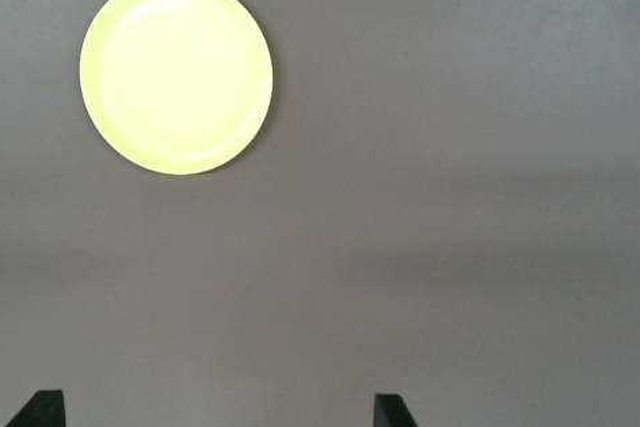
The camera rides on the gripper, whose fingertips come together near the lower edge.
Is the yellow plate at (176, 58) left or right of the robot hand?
Left.
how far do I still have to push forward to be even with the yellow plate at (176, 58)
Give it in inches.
About 14 inches.
